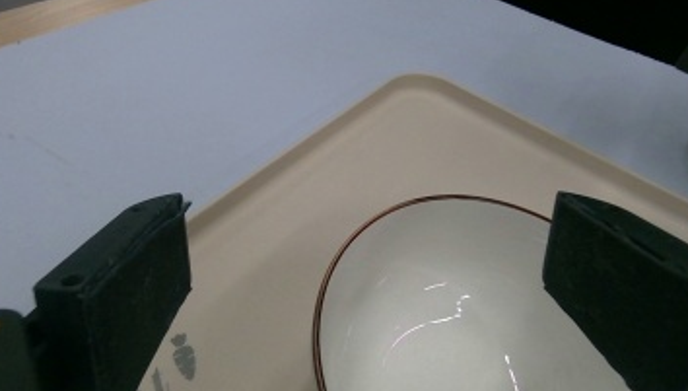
point (241, 382) observed depth (cm) = 17
camera depth of point (140, 236) (cm) = 7
Distance (point (653, 296), point (160, 286)) (cm) = 9
point (103, 321) distance from point (564, 259) (cm) = 9
depth offset point (564, 259) relative to point (653, 296) (cm) = 2
